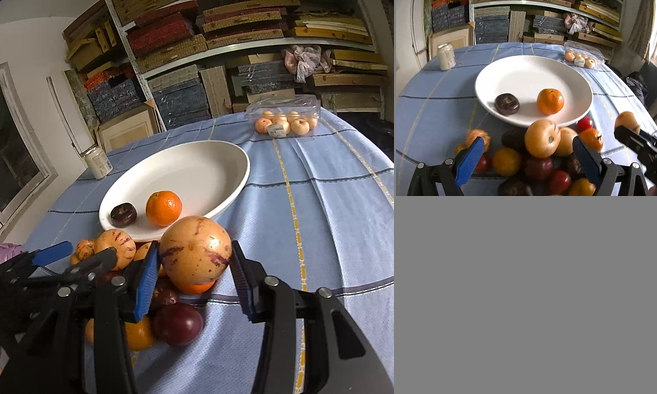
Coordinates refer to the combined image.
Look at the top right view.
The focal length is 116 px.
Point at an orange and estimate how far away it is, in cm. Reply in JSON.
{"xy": [550, 103], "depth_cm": 18.5}
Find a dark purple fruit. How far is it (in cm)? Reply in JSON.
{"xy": [507, 103], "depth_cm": 18.8}
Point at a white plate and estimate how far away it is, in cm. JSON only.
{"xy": [528, 67], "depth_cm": 32.5}
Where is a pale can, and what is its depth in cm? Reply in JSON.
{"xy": [446, 56], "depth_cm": 29.2}
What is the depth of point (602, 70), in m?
0.421
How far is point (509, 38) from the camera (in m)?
1.162
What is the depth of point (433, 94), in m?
0.233
